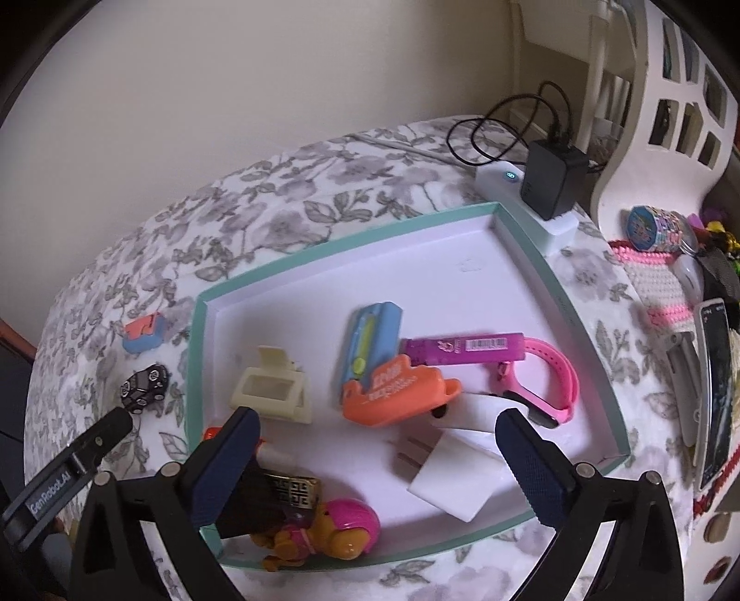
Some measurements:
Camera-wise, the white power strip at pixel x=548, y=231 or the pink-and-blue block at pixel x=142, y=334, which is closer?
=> white power strip
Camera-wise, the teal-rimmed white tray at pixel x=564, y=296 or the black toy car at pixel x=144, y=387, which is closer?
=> teal-rimmed white tray
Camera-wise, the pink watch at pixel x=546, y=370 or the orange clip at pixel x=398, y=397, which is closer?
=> orange clip
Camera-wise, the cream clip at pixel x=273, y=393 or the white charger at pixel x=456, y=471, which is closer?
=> white charger
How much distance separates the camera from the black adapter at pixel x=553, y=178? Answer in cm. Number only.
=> 17.1
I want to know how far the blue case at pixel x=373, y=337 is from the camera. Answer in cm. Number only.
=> 18.3
